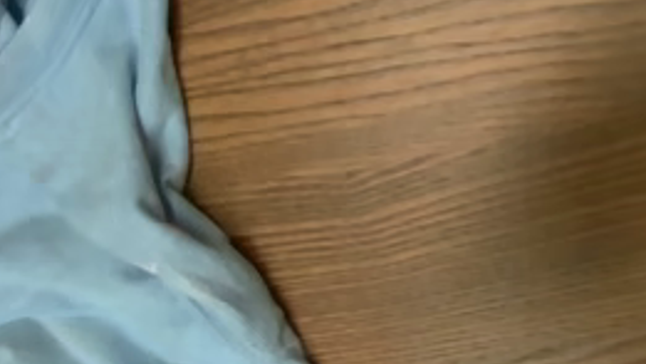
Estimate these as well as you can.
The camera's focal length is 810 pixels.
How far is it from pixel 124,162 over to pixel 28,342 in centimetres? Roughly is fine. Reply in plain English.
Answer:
Taking depth into account, pixel 124,162 and pixel 28,342 are 11 centimetres apart.
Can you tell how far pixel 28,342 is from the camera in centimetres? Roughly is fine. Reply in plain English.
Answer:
From where the picture was taken, pixel 28,342 is about 40 centimetres away.
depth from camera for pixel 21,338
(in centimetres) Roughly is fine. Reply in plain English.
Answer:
Looking through the camera, pixel 21,338 is about 40 centimetres away.
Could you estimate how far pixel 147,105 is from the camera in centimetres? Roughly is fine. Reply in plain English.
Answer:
Pixel 147,105 sits 36 centimetres from the camera.
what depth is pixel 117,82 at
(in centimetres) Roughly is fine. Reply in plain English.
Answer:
The range from the camera to pixel 117,82 is 36 centimetres.
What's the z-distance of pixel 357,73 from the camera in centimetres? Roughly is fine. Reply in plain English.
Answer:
The distance from the camera to pixel 357,73 is 33 centimetres.
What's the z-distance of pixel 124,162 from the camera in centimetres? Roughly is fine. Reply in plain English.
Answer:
The depth of pixel 124,162 is 37 centimetres.
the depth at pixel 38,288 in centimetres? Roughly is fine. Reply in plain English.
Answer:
The distance from the camera to pixel 38,288 comes out to 39 centimetres.
